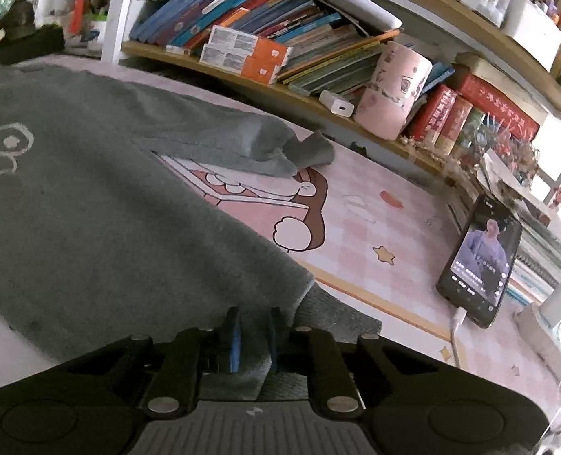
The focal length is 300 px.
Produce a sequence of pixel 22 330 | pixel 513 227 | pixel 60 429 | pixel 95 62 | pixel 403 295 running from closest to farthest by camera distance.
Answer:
1. pixel 60 429
2. pixel 22 330
3. pixel 403 295
4. pixel 513 227
5. pixel 95 62

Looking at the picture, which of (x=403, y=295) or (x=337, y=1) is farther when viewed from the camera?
(x=337, y=1)

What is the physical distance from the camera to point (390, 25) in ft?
1.204

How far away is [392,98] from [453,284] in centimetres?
31.6

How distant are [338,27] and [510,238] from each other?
460mm

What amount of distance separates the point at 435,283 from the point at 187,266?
246 mm

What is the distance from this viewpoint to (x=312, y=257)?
24.1 centimetres

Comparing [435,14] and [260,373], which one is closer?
[260,373]

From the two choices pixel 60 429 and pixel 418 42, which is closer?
pixel 60 429

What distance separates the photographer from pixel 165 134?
29.0 centimetres

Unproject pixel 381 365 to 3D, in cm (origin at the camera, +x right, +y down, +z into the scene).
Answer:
(2.7, 3.5, 7.0)

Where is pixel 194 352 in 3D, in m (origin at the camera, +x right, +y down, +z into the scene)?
(-0.023, 0.034, 0.077)

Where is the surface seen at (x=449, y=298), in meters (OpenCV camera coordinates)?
(0.164, 0.065, 0.255)

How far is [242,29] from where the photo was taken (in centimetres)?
49.7

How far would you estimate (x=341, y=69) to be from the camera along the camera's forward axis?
19.92 inches

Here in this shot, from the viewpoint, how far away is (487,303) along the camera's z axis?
243 mm

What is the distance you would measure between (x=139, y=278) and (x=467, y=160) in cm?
58.4

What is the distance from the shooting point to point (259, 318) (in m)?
0.137

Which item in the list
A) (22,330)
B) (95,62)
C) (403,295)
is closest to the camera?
(22,330)

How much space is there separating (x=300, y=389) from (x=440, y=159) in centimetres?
53.5

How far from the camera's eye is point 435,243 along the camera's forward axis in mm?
349

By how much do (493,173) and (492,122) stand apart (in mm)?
149

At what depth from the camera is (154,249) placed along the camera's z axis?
0.512ft
